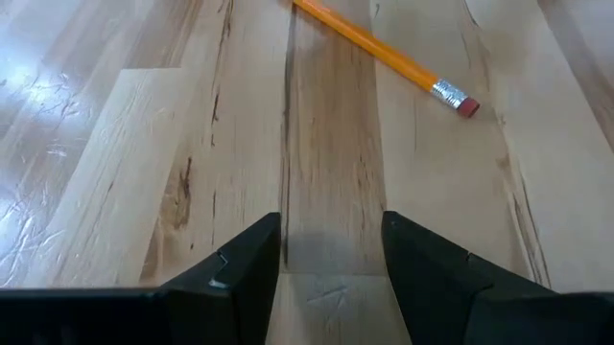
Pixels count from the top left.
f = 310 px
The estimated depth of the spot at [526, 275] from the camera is 102 millimeters.
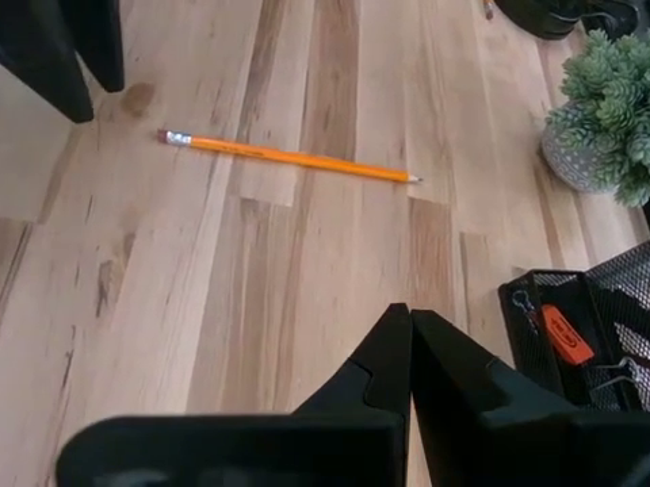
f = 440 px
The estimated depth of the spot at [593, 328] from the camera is 299 millimeters.
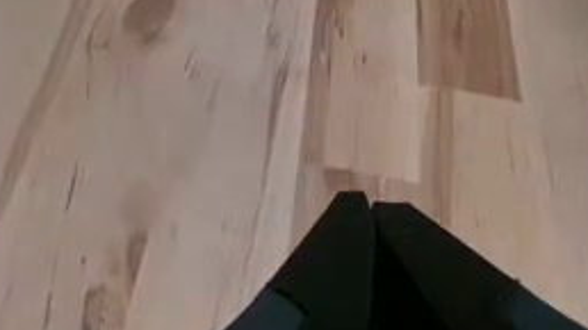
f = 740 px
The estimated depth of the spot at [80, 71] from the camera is 265 millimeters.
